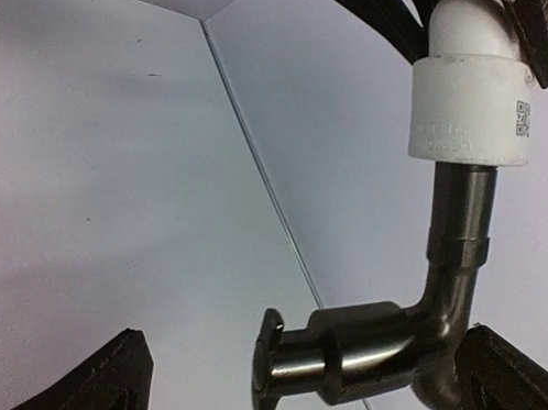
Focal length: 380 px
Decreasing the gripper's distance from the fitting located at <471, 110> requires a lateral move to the right.
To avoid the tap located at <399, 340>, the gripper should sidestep left.
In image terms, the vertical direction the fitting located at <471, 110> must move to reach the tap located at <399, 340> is down.
